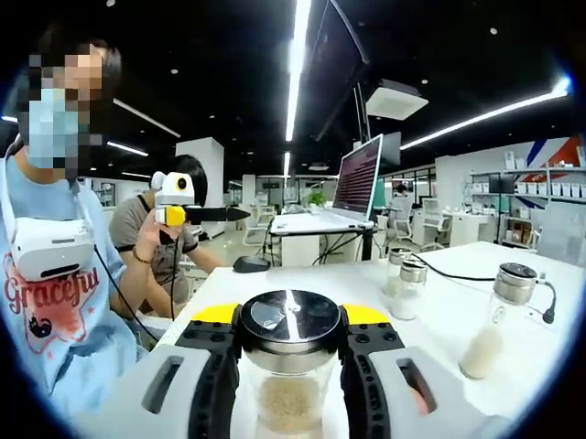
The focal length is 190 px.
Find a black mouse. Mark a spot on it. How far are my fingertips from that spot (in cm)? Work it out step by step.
Where the fingertips would meet: pixel (307, 297), depth ≈ 12.8 cm
Black mouse: pixel (249, 265), depth ≈ 47.8 cm
Forward = object depth - fingertip depth = 47.8 - 12.8 = 35.0 cm
Right of the fingertips ≈ -12.0 cm
Down from the fingertips ≈ 6.5 cm
Distance = √(forward² + right² + down²) = √(35.0² + (-12.0)² + 6.5²) = 37.6 cm
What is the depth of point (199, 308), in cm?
28.1
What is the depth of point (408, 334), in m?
0.198
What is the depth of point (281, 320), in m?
0.084
